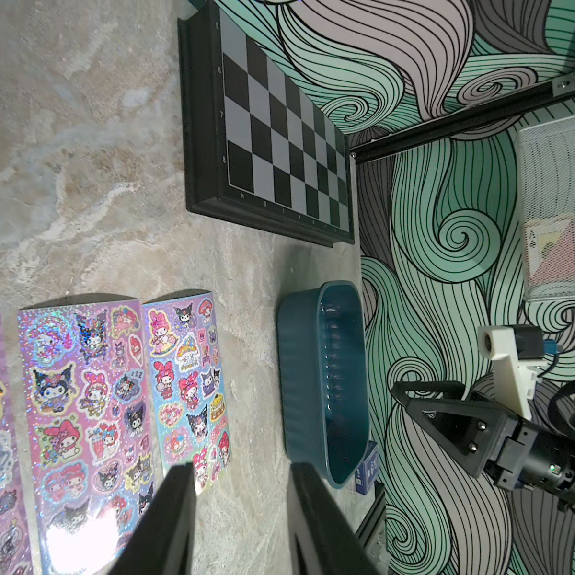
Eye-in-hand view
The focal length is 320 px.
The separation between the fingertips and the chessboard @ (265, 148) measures 13.1in.
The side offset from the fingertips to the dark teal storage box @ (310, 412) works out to 3.1in right.
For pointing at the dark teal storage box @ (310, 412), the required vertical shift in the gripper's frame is down.
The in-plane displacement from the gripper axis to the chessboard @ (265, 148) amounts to 1.0in right and 2.4in up.
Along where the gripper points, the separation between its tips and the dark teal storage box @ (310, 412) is 8.3in.
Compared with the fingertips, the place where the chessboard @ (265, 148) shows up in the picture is higher.
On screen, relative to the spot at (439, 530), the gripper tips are higher.
